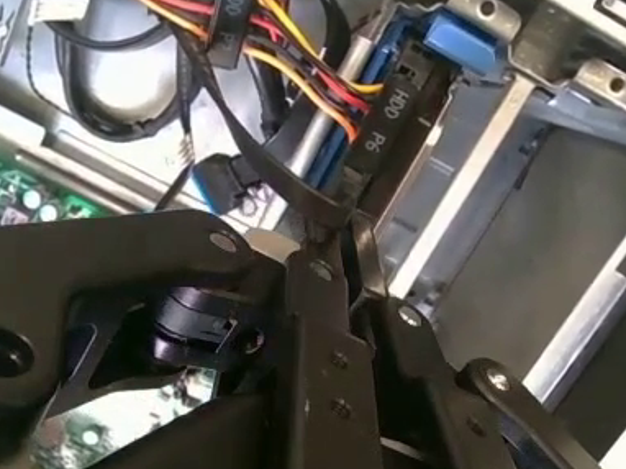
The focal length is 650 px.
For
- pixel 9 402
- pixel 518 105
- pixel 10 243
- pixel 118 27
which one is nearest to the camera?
pixel 9 402

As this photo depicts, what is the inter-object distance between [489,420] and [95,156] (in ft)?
0.877

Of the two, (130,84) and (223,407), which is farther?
(130,84)

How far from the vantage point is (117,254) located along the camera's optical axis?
0.093 m

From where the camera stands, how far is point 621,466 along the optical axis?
367mm

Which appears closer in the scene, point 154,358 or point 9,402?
point 9,402

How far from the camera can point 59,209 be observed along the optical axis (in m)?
0.309

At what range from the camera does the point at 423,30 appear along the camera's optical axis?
0.525 feet

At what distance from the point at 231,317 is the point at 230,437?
30mm

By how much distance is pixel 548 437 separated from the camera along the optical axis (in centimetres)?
10.6

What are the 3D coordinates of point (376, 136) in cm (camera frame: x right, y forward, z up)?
(1.5, 15.6, 2.3)

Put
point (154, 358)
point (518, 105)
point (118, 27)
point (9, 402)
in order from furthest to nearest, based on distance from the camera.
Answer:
point (118, 27) > point (518, 105) > point (154, 358) > point (9, 402)

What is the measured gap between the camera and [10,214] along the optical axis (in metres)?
0.305

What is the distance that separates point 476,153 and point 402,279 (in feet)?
0.124

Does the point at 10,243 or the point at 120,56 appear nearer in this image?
the point at 10,243

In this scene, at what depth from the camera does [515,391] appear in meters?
0.115

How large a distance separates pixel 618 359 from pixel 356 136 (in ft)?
0.276

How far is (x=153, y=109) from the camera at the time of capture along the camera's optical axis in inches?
12.27

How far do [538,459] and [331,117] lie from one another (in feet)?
0.320

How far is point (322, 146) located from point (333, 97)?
0.014 m

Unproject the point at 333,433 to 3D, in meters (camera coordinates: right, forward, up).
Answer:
(0.002, 0.077, -0.024)

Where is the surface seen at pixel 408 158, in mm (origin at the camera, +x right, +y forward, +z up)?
(25, 168, 20)

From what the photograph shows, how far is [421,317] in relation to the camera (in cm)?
12.7
